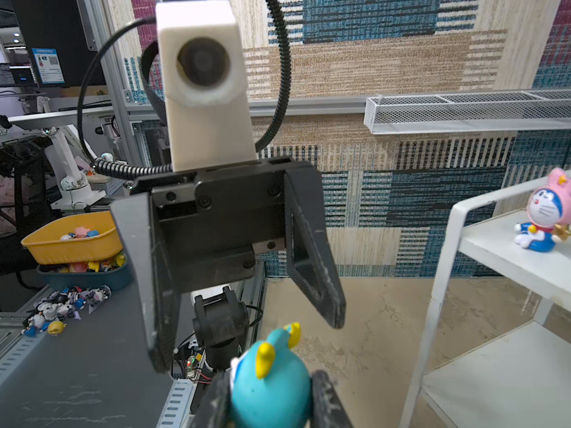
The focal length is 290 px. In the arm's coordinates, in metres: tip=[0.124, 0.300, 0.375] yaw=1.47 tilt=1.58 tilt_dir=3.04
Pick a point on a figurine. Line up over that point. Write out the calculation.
Figurine: pixel (557, 204)
Going straight down, the gripper lands at: (266, 393)
Error right in the image ≈ 0.190 m
Error up in the image ≈ 0.108 m
Image right, in the arm's axes = (cos(yaw), sin(yaw)) = (cos(1.47), sin(1.47)) = (0.101, 0.995)
Image up, in the arm's axes = (-sin(yaw), cos(yaw)) = (-0.995, 0.101)
Move = error right * image right + error up * image up = 0.190 * (0.101, 0.995) + 0.108 * (-0.995, 0.101) = (-0.088, 0.200) m
Target = tip + move = (0.124, 0.300) + (-0.088, 0.200) = (0.036, 0.500) m
Length of the move = sqrt((-0.088)^2 + 0.200^2) = 0.219 m
Lined up to begin with (within 0.02 m)? 0.219 >= 0.02, so no
